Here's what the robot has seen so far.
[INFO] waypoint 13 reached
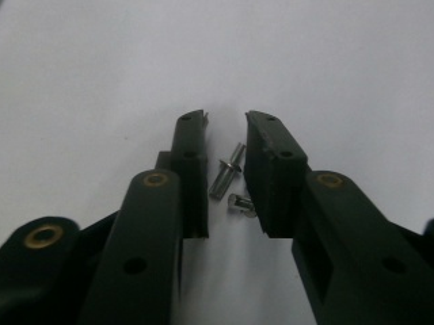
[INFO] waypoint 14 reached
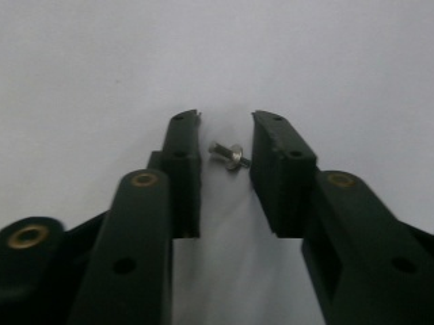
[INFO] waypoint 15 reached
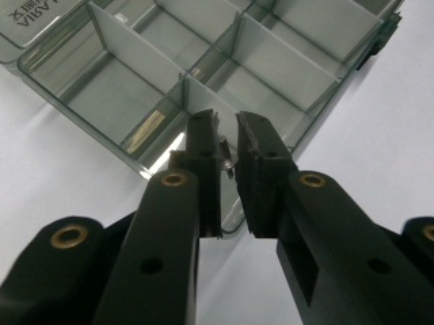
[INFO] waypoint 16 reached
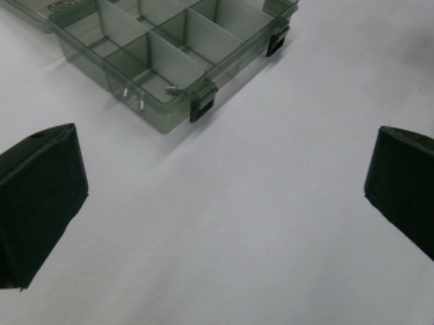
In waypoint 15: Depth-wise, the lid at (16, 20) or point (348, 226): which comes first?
Point (348, 226).

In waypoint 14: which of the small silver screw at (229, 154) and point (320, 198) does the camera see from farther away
The small silver screw at (229, 154).

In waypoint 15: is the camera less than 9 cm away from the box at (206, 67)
No.

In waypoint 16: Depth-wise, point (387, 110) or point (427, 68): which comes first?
Point (387, 110).

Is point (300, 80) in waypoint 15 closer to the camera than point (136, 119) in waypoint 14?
No.

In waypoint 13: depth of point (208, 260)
About 10.4 cm.

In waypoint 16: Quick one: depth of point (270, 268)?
About 19.6 cm.

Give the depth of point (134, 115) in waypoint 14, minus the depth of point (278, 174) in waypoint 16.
-12.9 cm.

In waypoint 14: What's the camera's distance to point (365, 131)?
About 11.5 cm.

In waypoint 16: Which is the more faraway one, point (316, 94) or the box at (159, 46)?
Point (316, 94).

